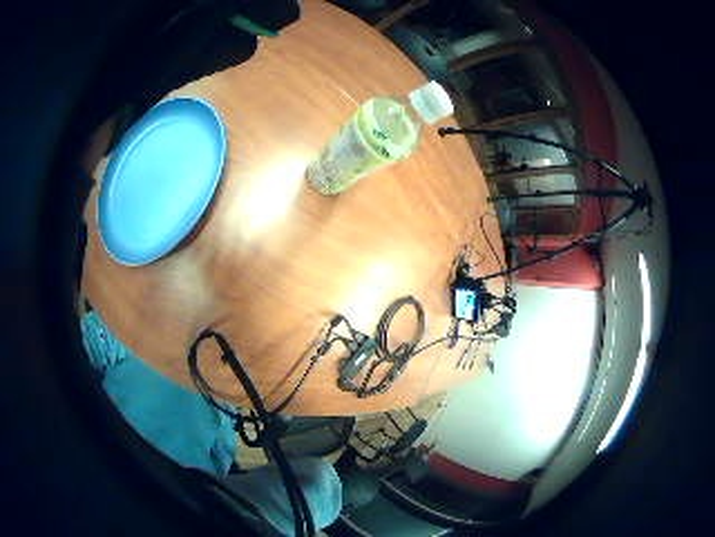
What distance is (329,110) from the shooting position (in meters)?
0.24

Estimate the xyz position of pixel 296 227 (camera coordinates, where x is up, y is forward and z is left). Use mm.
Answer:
(45, 230, 96)

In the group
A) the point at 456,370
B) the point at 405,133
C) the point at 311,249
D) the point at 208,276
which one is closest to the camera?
the point at 405,133

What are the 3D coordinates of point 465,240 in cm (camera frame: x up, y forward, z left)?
(6.8, 57.1, -38.7)

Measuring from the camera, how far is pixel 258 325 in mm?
200

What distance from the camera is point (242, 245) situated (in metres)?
0.19

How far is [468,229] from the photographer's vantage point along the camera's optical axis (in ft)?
1.92

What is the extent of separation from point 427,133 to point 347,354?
641 millimetres

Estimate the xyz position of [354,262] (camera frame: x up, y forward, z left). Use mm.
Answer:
(-7, 290, 15)

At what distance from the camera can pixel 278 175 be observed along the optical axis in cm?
20.9

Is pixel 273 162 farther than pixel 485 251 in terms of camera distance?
No

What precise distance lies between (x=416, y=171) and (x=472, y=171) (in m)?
0.51

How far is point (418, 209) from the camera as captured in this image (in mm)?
396

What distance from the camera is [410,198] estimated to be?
1.231ft

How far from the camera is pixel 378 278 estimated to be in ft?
1.06

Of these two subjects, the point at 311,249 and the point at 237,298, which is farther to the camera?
the point at 311,249

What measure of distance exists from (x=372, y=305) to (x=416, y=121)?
11.40 inches

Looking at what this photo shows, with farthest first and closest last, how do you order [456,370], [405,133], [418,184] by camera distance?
[456,370]
[418,184]
[405,133]

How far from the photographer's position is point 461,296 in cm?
47.7

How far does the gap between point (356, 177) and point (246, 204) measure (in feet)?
0.48

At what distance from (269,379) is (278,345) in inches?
2.49

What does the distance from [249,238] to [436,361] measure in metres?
0.64

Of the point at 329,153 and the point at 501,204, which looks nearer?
the point at 329,153
